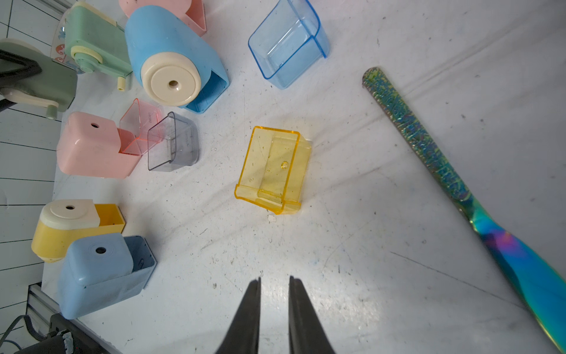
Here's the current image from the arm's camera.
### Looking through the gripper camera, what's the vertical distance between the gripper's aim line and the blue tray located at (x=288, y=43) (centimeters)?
I'd say 11.0cm up.

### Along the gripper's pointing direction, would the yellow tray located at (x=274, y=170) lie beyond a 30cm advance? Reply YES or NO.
NO

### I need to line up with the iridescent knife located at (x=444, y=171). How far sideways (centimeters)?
That's 10.5cm right.

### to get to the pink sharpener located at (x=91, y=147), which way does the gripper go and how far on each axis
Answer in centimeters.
Shift 23.2cm left, 0.8cm up and 17.3cm forward.

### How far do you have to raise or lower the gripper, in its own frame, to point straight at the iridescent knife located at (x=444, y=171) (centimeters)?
3.5cm up in the wrist view.

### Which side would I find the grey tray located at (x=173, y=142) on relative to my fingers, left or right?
Left.

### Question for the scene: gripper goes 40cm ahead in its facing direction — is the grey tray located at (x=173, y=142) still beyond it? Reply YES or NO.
NO

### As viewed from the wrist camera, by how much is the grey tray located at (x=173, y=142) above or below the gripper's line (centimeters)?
Looks like 1.9cm up.

